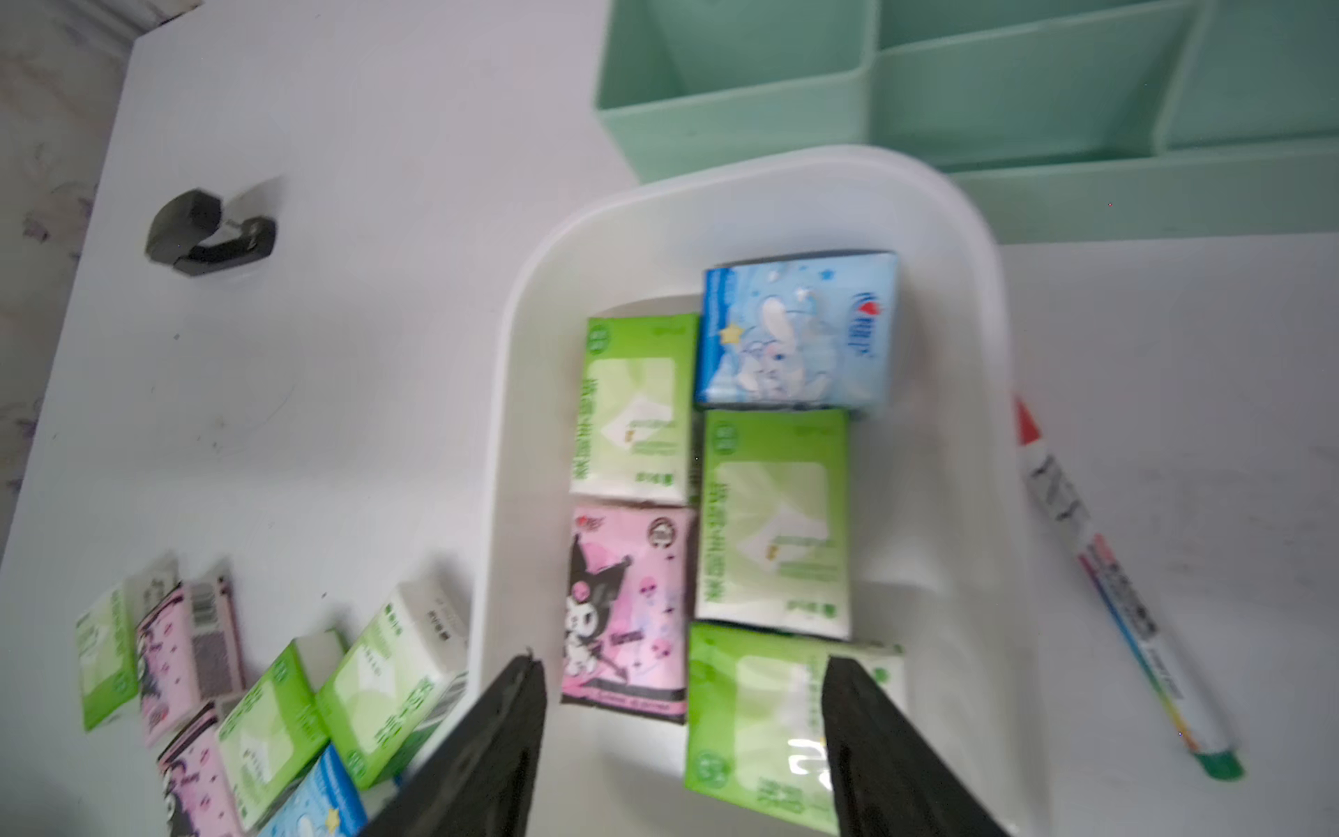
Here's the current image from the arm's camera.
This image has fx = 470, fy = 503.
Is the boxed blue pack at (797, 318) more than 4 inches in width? No.
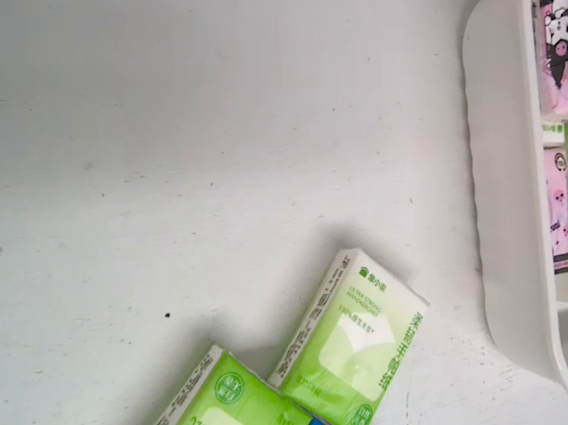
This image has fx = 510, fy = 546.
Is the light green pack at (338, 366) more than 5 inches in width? No.
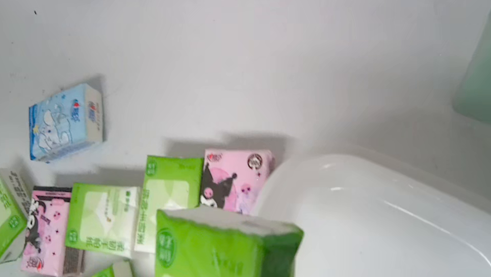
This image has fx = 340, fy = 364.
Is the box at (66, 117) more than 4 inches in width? No.
